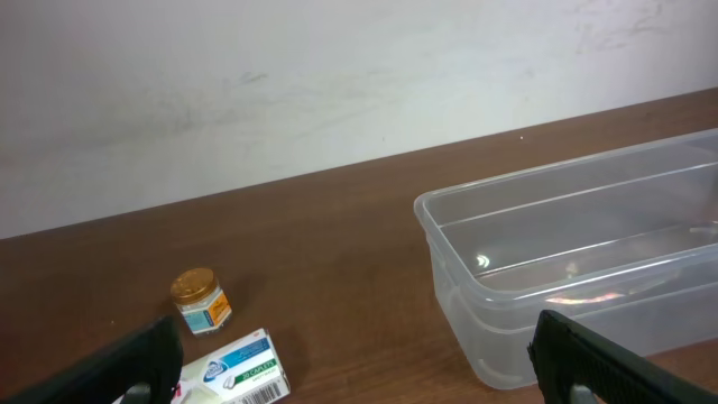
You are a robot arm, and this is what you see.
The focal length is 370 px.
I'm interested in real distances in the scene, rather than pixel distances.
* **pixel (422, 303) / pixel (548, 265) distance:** 13cm
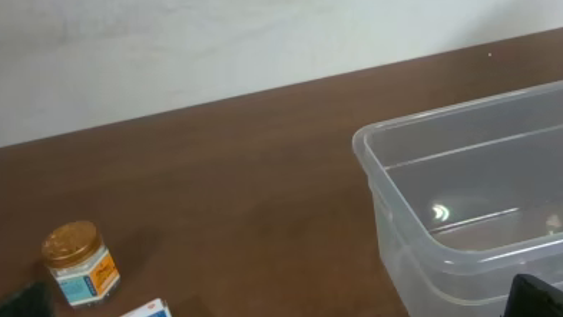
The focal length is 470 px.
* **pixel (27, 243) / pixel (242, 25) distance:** 34cm
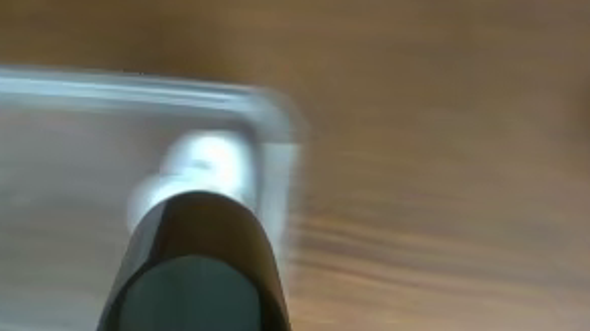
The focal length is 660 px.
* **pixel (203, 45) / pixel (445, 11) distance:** 13cm
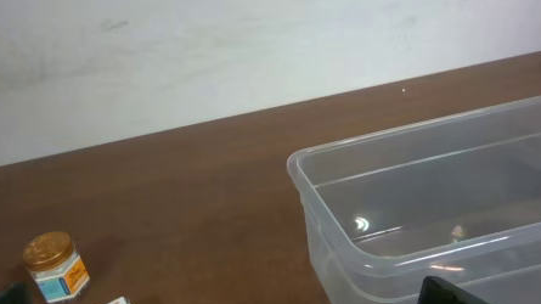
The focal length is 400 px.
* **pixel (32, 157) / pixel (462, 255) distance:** 58cm
